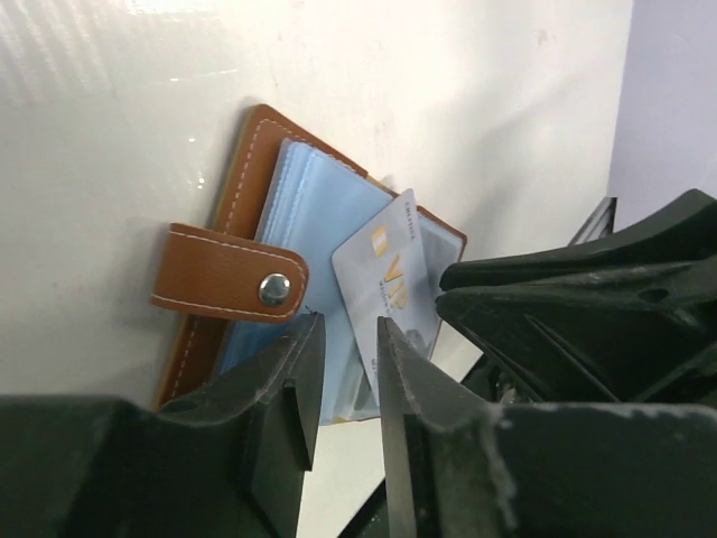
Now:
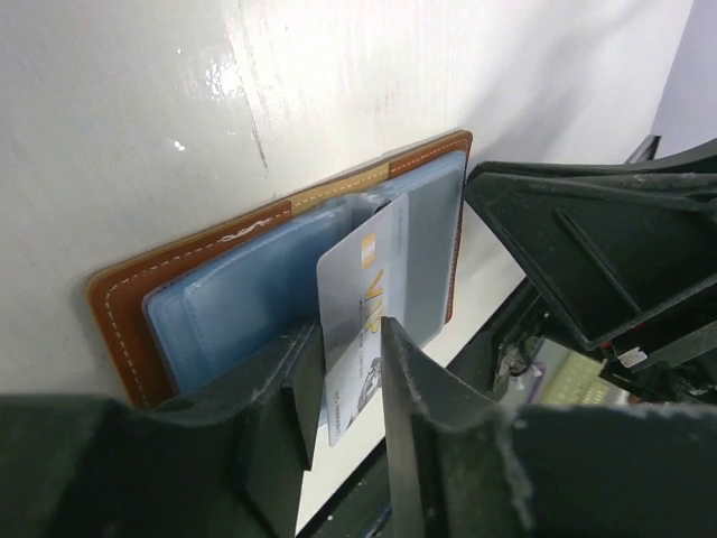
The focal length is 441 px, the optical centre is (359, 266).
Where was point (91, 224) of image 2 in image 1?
[167, 191]
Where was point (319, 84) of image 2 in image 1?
[334, 107]
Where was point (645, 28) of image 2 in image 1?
[583, 101]
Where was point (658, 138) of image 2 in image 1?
[615, 199]
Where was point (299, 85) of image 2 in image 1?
[320, 105]
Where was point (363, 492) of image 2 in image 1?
[378, 534]
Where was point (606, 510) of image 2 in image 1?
on the gripper
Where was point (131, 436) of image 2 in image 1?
on the gripper
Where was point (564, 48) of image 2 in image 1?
[519, 107]
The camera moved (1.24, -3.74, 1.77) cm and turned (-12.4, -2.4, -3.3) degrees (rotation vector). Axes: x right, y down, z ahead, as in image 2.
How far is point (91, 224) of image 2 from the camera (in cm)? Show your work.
In image 1: (167, 191)
Lens distortion: small
With the camera's turn undone = (167, 191) rotated by (12.4, 2.4, 3.3) degrees = (185, 78)
Disparity in y = 78 − 224 = -146 px
Pixels from centre = 78 − 266 = -188 px
Depth = (focal length × move down − pixels from centre × move ahead) ÷ disparity = (441 × (-3.74) − (-188) × 1.77) ÷ (-146) = (-1649.34 − (-332.76)) ÷ (-146) = -1316.58 ÷ (-146) = 9.0 cm
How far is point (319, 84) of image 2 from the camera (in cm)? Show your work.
In image 1: (334, 107)
Lens distortion: small
With the camera's turn undone = (334, 107) rotated by (12.4, 2.4, 3.3) degrees = (364, -13)
Disparity in y = -13 − 84 = -97 px
Pixels from centre = -13 − 266 = -279 px
Depth = (focal length × move down − pixels from centre × move ahead) ÷ disparity = (441 × (-3.74) − (-279) × 1.77) ÷ (-97) = (-1649.34 − (-493.83)) ÷ (-97) = -1155.51 ÷ (-97) = 11.9 cm
